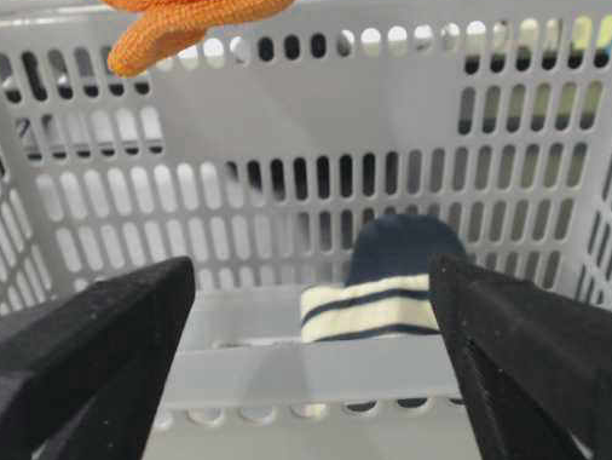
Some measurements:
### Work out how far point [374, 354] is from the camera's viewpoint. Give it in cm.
~21.9 cm

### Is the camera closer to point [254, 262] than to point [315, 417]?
no

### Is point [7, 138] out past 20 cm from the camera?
yes

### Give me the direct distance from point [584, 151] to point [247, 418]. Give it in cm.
~33.2 cm

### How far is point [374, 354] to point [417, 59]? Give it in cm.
~25.8 cm

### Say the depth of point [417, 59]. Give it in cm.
~43.9 cm

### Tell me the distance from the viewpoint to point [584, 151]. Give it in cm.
~49.4 cm

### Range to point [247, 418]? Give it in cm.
~24.5 cm

